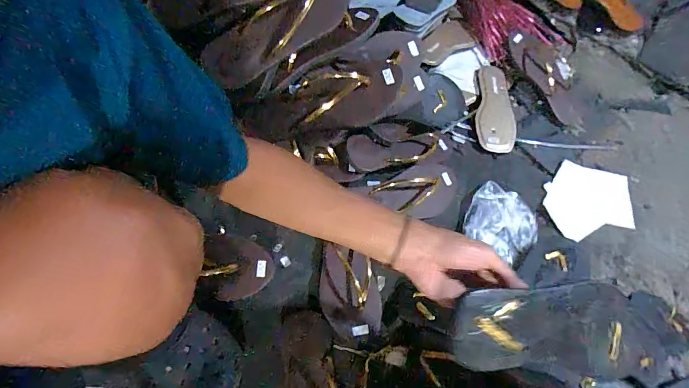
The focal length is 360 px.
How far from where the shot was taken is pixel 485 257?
0.359m

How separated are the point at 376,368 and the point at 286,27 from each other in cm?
49.1

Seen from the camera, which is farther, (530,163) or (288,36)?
(530,163)

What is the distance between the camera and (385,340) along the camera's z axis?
1.768 ft

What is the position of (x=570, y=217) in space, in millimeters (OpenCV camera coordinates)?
(432, 44, 694)

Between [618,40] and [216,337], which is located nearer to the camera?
[216,337]

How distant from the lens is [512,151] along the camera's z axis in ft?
2.500

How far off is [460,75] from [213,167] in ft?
2.244

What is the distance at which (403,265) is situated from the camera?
36.2 centimetres

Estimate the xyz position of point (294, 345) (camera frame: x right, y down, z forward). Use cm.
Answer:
(-7.3, 22.2, 53.2)

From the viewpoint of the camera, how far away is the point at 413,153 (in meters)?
0.667

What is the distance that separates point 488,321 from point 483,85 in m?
0.636

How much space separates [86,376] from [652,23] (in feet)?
4.931

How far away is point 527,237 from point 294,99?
1.576ft

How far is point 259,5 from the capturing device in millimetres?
481

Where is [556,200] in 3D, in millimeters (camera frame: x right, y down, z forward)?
(416, 13, 712)

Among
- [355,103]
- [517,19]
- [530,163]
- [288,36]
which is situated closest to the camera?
[288,36]

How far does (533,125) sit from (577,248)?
299 millimetres

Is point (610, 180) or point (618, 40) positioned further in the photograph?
point (618, 40)

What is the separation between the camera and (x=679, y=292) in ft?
2.156

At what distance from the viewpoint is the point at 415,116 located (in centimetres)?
66.1

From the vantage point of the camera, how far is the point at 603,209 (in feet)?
2.348

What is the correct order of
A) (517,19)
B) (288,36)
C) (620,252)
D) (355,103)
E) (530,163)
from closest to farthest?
(288,36) < (355,103) < (620,252) < (530,163) < (517,19)
